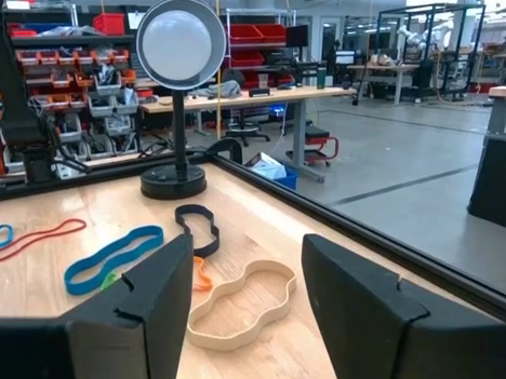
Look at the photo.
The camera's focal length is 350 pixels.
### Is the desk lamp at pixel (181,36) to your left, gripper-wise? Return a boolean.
True

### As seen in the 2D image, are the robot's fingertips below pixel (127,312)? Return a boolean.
False.

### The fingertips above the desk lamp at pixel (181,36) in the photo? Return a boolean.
False.

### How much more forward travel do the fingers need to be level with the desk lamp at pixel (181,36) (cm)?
I'd say 41.9 centimetres.

